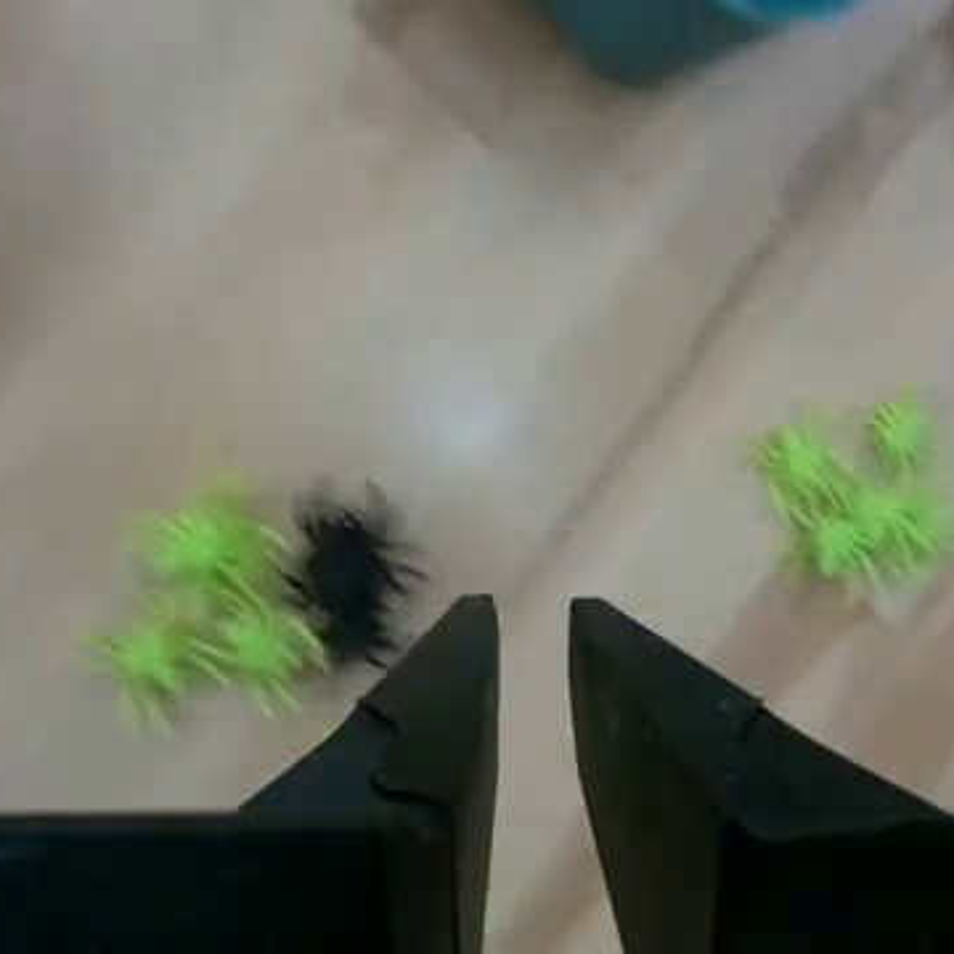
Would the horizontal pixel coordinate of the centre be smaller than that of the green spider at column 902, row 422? yes
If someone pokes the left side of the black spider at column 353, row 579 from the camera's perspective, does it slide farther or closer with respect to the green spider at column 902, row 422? closer
